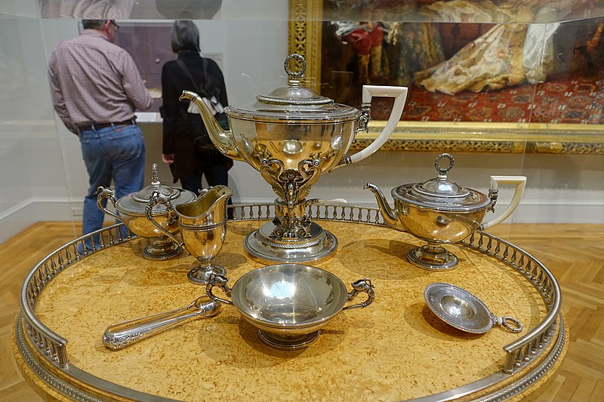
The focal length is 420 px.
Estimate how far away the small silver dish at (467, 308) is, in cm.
59.6
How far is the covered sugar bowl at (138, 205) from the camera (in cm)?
75.1
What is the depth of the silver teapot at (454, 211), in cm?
72.6
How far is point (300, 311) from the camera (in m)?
0.56
